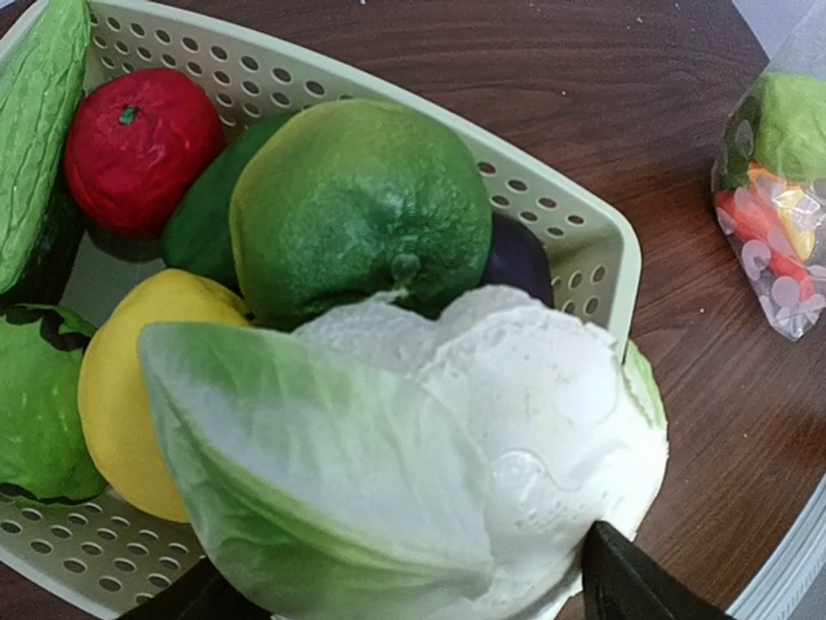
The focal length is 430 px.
Where, right or left, would the pale green basket at (105, 556) be in a top-bottom flipped copy of the picture? -> left
Which side should I shove the bag at (769, 167) from, left or right, so it slides out of the frame across the closer side edge? -> left
In a list sorted by increasing x-coordinate, would an object exactly at the image centre come before or after the pale green basket at (105, 556)? -> after
